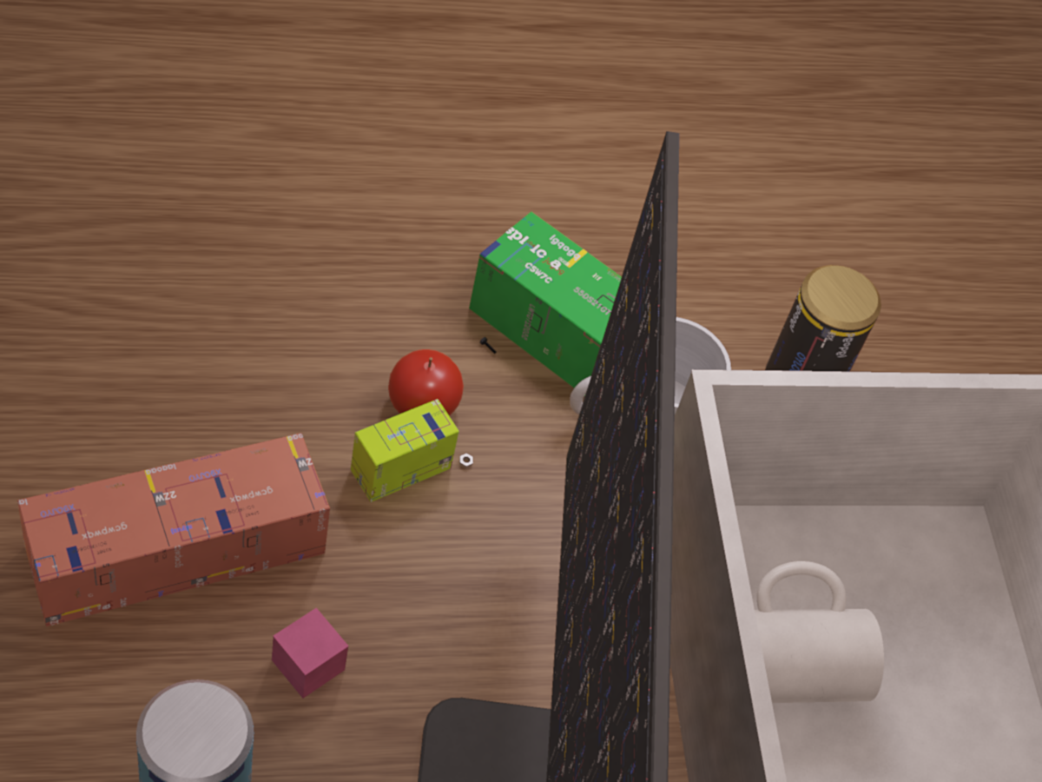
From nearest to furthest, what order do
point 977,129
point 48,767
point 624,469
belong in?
point 624,469 → point 48,767 → point 977,129

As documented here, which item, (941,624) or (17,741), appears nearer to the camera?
(17,741)

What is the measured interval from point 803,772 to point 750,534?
202mm

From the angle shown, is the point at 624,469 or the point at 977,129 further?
the point at 977,129

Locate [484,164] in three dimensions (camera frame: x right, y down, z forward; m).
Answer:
(-0.034, -0.207, 1.578)

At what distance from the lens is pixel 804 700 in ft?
4.165

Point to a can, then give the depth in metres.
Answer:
(827, 322), 1.371 metres

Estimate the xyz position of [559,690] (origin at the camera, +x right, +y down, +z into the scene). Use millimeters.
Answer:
(26, 198, 1145)

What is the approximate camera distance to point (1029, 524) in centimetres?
135.2

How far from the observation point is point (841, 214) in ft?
5.280

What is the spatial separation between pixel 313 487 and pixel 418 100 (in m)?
0.487

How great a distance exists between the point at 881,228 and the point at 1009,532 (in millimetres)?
349

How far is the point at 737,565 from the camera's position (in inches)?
45.88

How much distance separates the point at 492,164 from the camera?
1.580 m

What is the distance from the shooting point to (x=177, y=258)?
146.3cm

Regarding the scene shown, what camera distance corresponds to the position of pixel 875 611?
1.358 meters

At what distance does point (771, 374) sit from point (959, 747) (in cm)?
31.8

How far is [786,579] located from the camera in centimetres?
136.3
